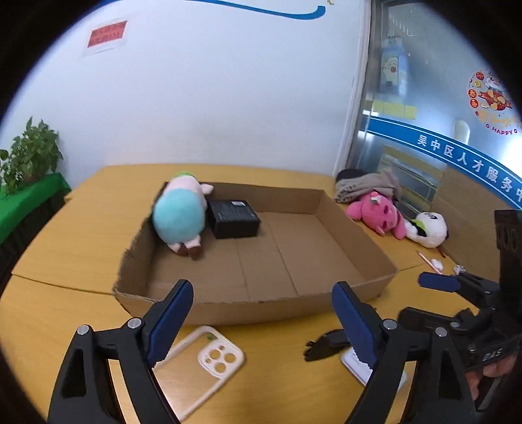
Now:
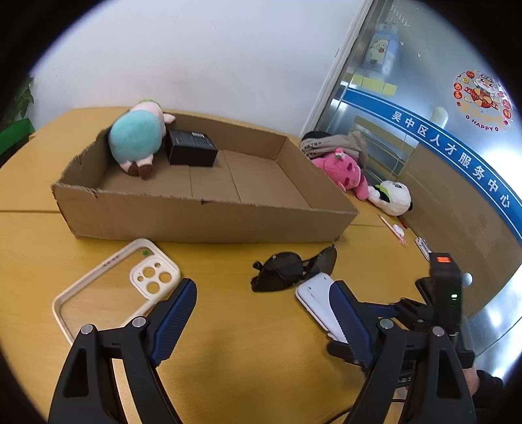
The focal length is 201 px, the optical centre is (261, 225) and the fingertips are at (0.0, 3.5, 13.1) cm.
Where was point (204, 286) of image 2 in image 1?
[266, 361]
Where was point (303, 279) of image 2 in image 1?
[348, 345]
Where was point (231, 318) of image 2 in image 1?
[289, 385]
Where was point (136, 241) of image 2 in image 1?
[200, 328]
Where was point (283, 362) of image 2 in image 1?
[330, 415]
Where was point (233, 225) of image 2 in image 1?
[289, 310]
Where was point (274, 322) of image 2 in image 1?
[325, 384]
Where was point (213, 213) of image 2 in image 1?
[270, 307]
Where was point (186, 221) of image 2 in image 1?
[246, 314]
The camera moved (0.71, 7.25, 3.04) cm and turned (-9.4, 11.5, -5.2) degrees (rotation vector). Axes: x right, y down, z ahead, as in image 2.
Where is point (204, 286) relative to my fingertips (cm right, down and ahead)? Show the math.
Same point in image 1: (266, 361)
Lens distortion: too large to triangulate
Estimated depth ≈ 21.2 cm
Right of the camera ≈ -6.4 cm
Down from the camera ≈ 6.8 cm
Offset = (right, down, depth) - fingertips = (-6.4, 6.8, 21.2) - (0.0, 3.5, 13.1) = (-6.4, 3.3, 8.1) cm
Between the fingers? no
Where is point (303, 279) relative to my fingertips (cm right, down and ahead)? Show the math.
Same point in image 1: (348, 345)
Lens distortion: too large to triangulate
Estimated depth ≈ 25.7 cm
Right of the camera ≈ 5.5 cm
Down from the camera ≈ 7.1 cm
Offset = (right, down, depth) - fingertips = (5.5, 7.1, 25.7) - (0.0, 3.5, 13.1) = (5.5, 3.6, 12.6) cm
Between the fingers? no
